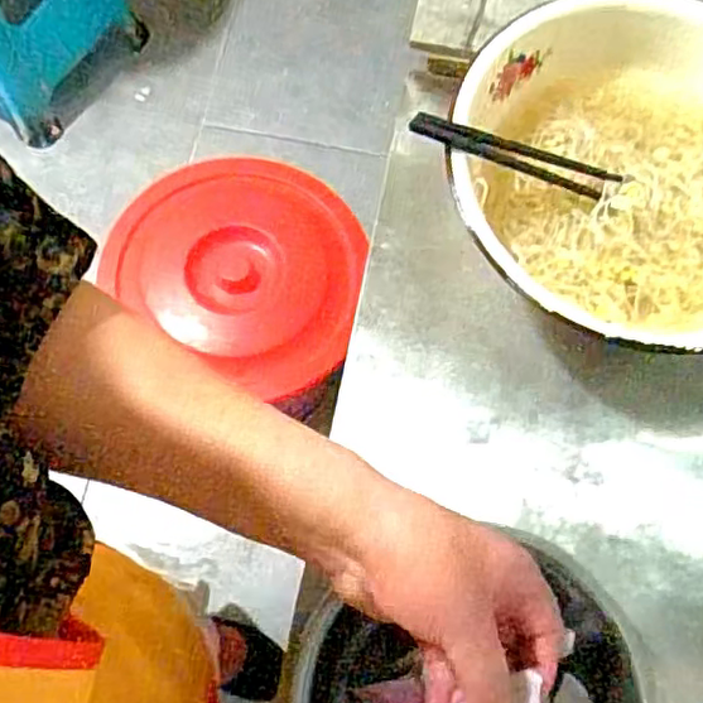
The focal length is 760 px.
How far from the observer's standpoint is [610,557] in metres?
0.538

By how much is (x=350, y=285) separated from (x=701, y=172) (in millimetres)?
542

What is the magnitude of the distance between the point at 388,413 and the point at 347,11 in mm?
1459

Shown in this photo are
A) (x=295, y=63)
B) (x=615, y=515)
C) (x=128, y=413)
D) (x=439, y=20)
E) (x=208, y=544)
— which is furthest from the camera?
(x=295, y=63)

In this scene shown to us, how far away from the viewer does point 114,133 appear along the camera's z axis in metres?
1.644

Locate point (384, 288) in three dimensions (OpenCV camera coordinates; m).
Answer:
(0.026, -0.049, 0.593)

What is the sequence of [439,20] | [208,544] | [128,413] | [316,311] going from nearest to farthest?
[128,413] → [439,20] → [316,311] → [208,544]

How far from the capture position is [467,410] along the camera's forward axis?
0.573m

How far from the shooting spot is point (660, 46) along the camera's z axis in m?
0.587

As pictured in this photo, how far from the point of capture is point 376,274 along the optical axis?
596 mm

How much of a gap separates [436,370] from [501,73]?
229 mm

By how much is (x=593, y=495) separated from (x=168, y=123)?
138.1 centimetres

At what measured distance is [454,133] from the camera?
52.3 cm

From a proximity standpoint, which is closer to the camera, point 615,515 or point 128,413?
point 128,413

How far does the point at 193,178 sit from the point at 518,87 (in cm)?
63.4

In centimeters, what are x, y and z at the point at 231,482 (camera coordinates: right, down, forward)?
(-5.4, 6.0, 34.6)

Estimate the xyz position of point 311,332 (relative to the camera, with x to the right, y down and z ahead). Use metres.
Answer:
(-0.054, -0.025, 1.038)

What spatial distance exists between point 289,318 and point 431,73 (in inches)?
17.92

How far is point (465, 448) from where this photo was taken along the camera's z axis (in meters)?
0.566

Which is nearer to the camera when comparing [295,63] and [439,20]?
[439,20]

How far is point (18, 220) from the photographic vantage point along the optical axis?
331mm

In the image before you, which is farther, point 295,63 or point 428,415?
point 295,63

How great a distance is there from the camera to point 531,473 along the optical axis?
556mm
